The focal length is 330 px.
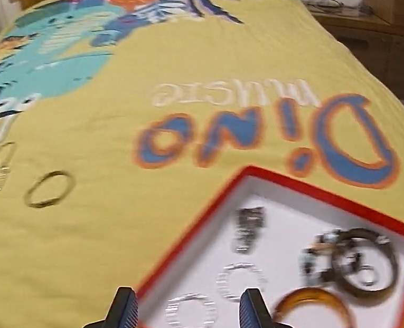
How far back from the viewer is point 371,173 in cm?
37.1

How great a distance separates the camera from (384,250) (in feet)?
0.91

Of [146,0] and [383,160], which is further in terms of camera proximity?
[146,0]

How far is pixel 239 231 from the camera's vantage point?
1.069 feet

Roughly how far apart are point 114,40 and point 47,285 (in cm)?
80.1

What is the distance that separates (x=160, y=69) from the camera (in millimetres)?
672

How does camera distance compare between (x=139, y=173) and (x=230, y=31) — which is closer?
(x=139, y=173)

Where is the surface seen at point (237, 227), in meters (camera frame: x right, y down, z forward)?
(0.037, 0.065, 0.331)

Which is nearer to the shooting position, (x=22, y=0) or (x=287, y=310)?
(x=287, y=310)

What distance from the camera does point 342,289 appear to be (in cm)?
25.7

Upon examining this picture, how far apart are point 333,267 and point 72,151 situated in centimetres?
38.3

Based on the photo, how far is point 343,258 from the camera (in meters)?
0.28

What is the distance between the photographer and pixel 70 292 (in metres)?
0.28

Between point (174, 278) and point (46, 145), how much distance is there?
12.94 inches

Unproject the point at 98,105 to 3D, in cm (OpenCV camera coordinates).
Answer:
(-18.5, -11.0, 56.5)

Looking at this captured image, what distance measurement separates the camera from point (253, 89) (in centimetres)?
55.5

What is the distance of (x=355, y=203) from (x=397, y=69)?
5.131 ft
